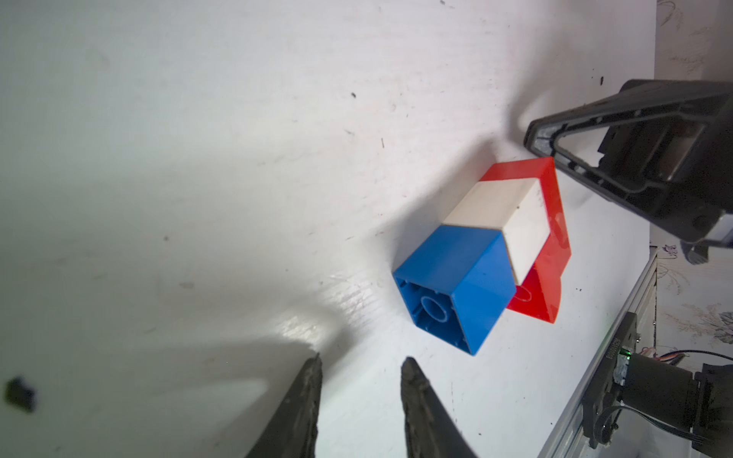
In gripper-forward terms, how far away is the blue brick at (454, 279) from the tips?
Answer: 0.015 m
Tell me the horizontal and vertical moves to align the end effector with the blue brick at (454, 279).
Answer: 0.034 m to the right, then 0.028 m up
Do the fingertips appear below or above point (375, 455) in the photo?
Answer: above
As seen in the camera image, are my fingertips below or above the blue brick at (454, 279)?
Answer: below
